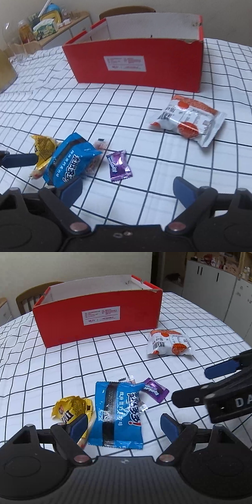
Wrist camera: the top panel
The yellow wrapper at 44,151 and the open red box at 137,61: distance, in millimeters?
218 mm
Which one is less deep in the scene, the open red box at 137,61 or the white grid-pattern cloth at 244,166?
the white grid-pattern cloth
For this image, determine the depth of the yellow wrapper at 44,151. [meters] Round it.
0.23 m
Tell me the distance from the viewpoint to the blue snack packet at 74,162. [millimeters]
204 mm
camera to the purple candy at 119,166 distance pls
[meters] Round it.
0.22 m
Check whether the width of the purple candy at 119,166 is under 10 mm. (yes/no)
no
